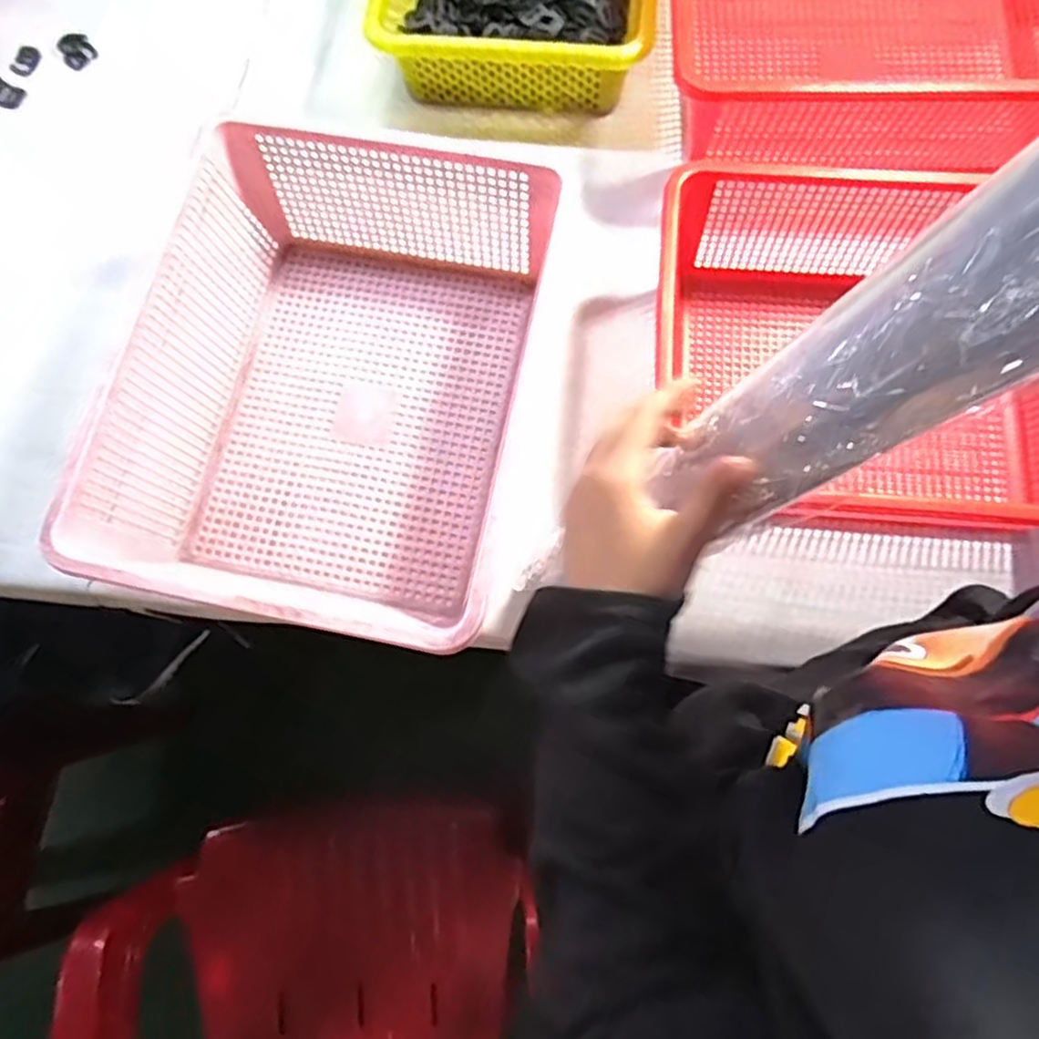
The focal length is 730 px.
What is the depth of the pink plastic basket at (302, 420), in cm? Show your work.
Opposite edges: (336, 134), (248, 616)
Physical span ≈ 39.0 cm
Span in the image = √((336 - 248)² + (616 - 134)²) = 490 px
Depth = focal length × physical span / span in the image = 730 × 39.0 / 490 = 58.1 cm
